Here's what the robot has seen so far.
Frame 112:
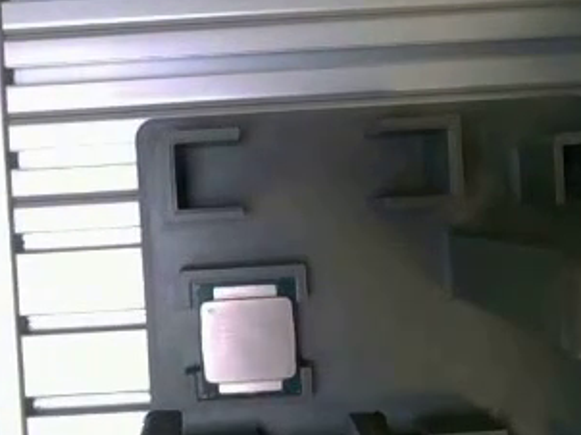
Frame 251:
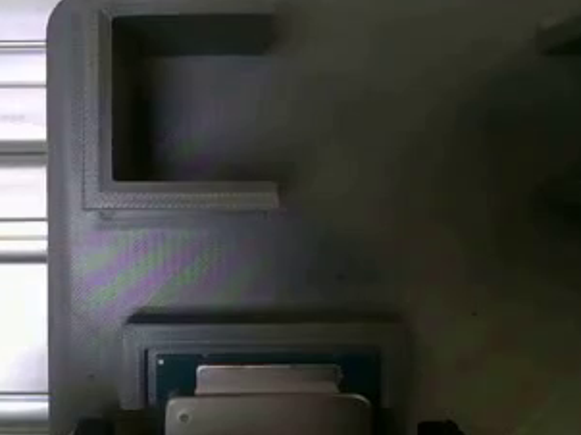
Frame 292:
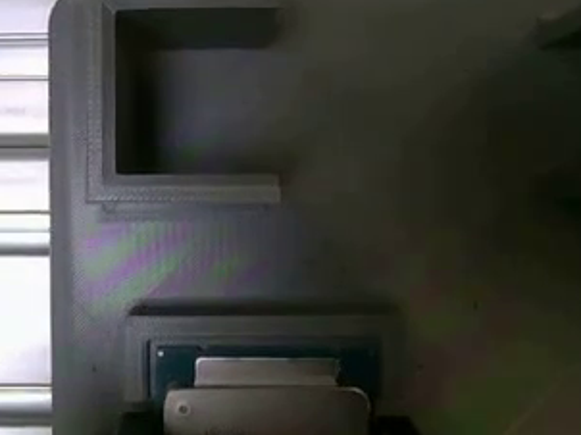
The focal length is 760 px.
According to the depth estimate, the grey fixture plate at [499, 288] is 0.171 m from the camera.
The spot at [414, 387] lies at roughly 0.170 m from the camera.
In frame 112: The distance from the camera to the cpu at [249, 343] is 0.341 m.
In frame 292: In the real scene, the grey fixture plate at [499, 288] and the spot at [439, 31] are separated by 0.057 m, point to point.
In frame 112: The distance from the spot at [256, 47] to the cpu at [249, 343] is 0.138 m.
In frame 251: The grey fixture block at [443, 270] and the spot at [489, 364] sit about 0.023 m from each other.
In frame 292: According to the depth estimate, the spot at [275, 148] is 0.165 m from the camera.
